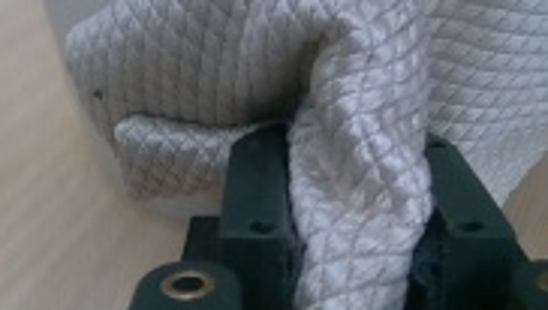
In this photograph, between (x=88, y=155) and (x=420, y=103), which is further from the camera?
(x=88, y=155)

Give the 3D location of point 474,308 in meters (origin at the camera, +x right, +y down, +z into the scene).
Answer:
(0.023, 0.018, 0.076)

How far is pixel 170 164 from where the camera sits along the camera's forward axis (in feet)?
0.39

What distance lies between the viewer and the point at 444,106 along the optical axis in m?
0.10

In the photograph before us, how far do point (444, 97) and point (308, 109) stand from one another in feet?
0.08

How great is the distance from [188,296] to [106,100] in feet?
0.20

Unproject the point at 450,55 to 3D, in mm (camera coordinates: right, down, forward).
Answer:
(26, -15, 98)

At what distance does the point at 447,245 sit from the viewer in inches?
2.98

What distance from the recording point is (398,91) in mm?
89

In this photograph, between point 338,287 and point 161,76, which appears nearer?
point 338,287

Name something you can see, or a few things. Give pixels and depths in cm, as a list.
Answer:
- bunched white quilted cloth [417, 40]: 9.1 cm

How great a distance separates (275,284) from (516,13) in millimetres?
55

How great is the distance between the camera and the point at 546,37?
10.0 cm

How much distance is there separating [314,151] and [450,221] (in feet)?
0.07

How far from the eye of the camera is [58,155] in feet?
0.57

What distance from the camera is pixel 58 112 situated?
0.18 meters

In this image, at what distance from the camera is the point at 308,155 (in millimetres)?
92

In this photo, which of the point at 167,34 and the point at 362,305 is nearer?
the point at 362,305
